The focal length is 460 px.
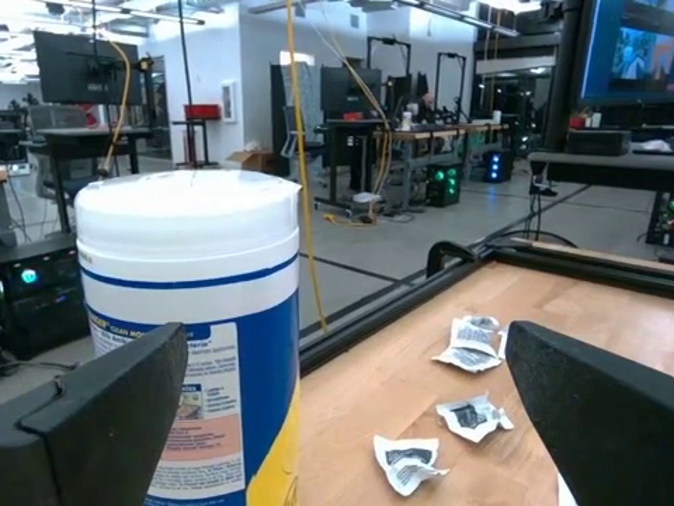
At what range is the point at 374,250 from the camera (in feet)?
11.507

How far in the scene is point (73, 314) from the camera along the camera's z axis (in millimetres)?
2055

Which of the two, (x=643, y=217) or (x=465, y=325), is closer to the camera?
(x=465, y=325)

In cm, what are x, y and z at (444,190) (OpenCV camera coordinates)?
(115.3, -67.7, 504.7)

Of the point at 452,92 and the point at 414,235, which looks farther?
the point at 452,92

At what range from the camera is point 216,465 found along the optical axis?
0.207 m

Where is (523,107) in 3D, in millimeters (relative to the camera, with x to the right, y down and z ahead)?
(2194, -1724, 5571)

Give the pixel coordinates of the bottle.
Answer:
(194,338)

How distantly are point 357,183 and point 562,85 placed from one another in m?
3.910

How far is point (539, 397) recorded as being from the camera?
0.318ft

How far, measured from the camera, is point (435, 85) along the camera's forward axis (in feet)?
18.744

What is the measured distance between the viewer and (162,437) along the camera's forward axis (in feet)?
0.297

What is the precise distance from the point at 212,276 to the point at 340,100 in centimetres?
437.6

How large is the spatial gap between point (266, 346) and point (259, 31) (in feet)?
20.825

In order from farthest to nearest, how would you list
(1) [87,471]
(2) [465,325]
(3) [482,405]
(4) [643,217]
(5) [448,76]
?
(5) [448,76] > (4) [643,217] > (2) [465,325] > (3) [482,405] > (1) [87,471]

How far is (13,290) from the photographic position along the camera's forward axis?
1.820 m

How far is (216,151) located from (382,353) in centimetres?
601.1

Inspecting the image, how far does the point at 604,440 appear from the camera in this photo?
8.0 centimetres
